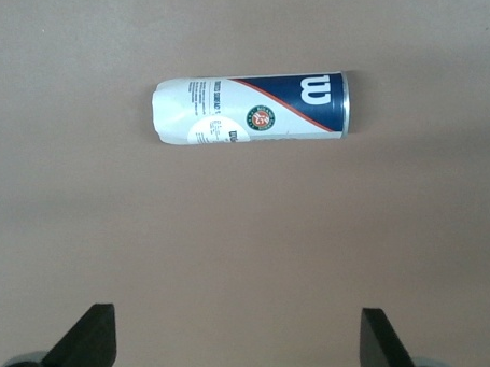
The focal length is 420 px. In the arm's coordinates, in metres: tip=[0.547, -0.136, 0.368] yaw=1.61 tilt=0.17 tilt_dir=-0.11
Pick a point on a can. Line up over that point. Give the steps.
Can: pixel (198, 110)
Going straight down, the gripper lands at: (264, 147)
Error right in the image ~ -0.067 m
Error up in the image ~ 0.056 m
Image right, in the arm's axes = (cos(yaw), sin(yaw)) = (cos(1.61), sin(1.61)) = (-0.039, 0.999)
Image up, in the arm's axes = (-sin(yaw), cos(yaw)) = (-0.999, -0.039)
Move = error right * image right + error up * image up = -0.067 * (-0.039, 0.999) + 0.056 * (-0.999, -0.039) = (-0.053, -0.069) m
Goal = tip + move = (0.547, -0.136) + (-0.053, -0.069) = (0.494, -0.205) m
Distance to move = sqrt((-0.053)**2 + (-0.069)**2) = 0.087 m
Lined up before the move (within 0.02 m)? 0.087 >= 0.02, so no
